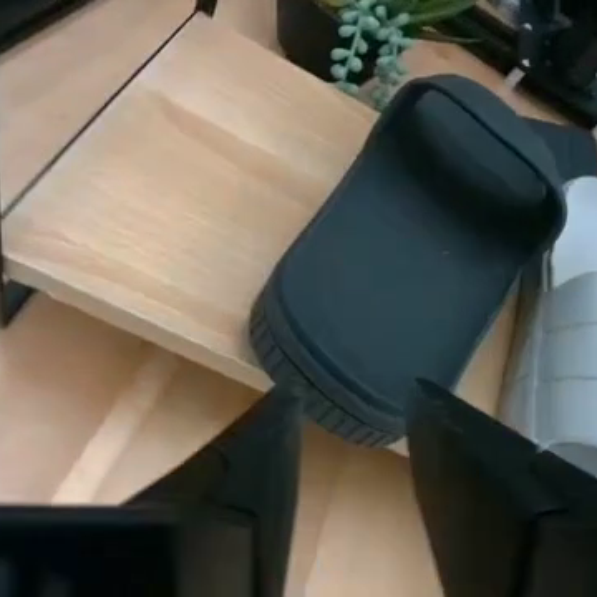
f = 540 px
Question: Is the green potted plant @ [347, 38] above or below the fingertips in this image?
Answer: The green potted plant @ [347, 38] appears above the fingertips in the image.

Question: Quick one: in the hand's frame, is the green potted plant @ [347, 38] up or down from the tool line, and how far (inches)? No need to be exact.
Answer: The gripper should go 4 inches up.

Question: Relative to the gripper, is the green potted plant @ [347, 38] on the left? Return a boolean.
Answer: false

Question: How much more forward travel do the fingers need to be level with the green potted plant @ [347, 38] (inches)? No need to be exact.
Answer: 11 inches from the fingertips.

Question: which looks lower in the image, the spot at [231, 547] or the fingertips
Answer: The spot at [231, 547] is lower in the image.

